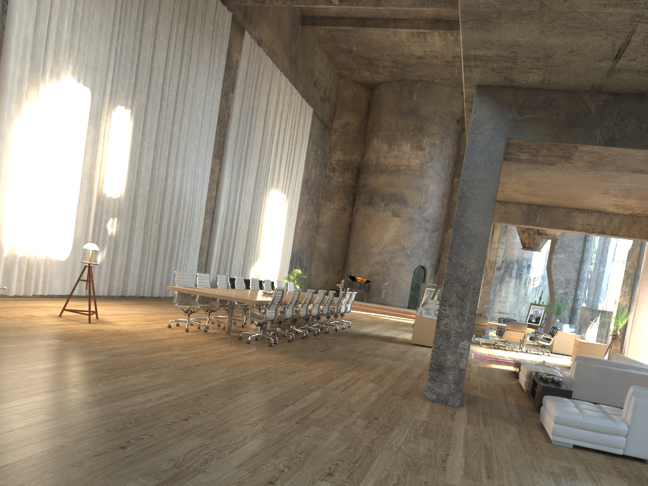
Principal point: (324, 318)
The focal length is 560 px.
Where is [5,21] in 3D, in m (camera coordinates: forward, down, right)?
(9.63, -5.14, -5.52)

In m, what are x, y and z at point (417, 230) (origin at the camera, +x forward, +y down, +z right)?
(28.01, -4.44, 4.70)

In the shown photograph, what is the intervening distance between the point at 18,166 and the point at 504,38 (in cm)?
885

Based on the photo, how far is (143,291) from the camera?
48.3 feet

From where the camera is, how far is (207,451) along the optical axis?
3.89 meters

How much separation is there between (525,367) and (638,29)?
18.0 feet

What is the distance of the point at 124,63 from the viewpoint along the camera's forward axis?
12530mm

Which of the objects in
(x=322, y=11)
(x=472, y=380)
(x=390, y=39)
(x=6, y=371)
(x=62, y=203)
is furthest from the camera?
(x=390, y=39)

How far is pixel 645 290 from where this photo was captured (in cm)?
1315

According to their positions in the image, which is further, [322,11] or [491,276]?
[322,11]

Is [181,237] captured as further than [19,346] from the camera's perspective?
Yes

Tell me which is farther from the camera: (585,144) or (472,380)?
(472,380)

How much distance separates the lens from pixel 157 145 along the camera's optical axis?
14.2m

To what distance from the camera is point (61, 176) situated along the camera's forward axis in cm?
1129

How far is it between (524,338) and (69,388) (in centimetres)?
1416

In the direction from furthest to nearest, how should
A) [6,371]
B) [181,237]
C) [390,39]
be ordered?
[390,39], [181,237], [6,371]

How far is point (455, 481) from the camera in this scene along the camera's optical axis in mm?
4062

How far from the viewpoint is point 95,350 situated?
6829mm

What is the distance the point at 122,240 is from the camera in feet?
44.3

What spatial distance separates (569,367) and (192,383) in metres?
11.0

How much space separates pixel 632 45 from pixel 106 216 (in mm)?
10969

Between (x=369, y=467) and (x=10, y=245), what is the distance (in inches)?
360

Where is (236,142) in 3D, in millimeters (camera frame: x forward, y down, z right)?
(18460, -5847, -2888)
